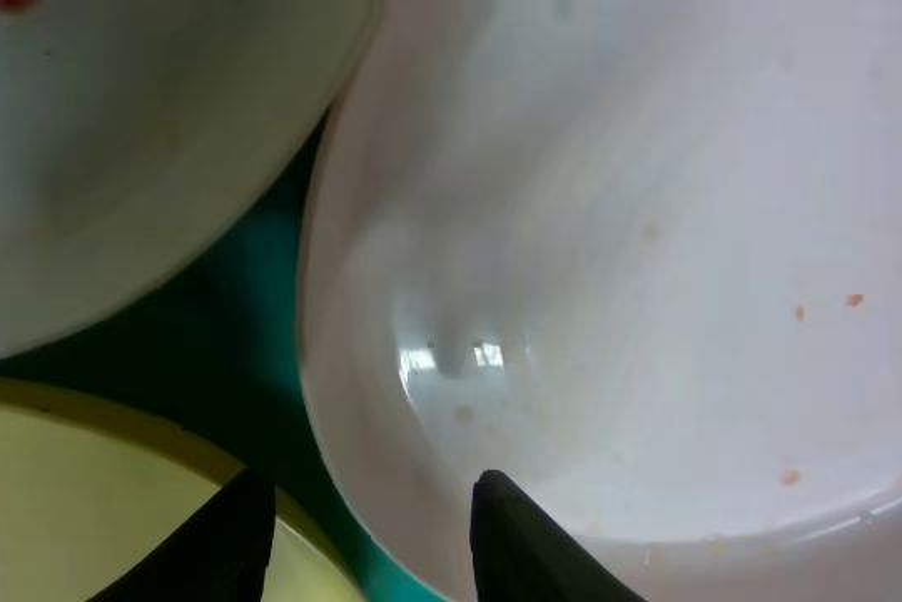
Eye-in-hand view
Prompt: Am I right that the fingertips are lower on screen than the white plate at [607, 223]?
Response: yes

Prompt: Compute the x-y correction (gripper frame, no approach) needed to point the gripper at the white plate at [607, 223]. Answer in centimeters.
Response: 4 cm to the right and 4 cm up

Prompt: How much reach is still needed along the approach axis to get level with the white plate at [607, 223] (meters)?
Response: 0.02 m

